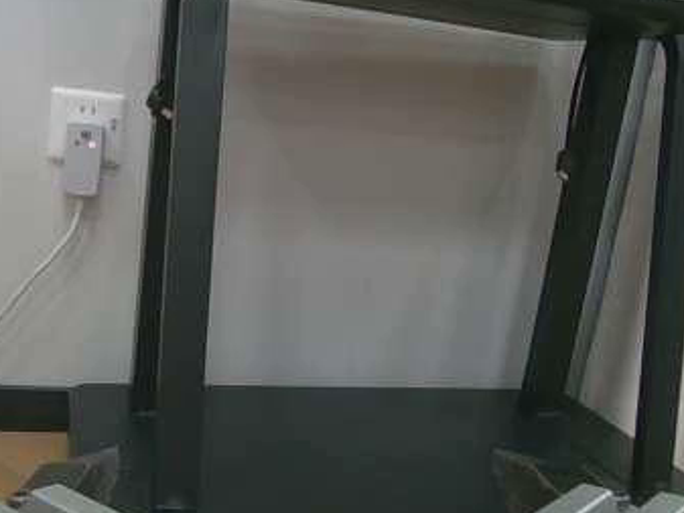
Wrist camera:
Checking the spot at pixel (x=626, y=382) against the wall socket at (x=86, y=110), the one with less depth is the wall socket at (x=86, y=110).
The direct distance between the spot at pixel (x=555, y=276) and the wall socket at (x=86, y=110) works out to 62.5 centimetres.
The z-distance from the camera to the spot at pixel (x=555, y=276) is 105.8 centimetres.
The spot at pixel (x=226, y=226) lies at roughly 101.4 centimetres from the camera.
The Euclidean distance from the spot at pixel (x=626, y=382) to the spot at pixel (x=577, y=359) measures 8.7 centimetres.
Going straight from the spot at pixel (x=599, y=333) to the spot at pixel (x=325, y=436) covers 44.1 centimetres.
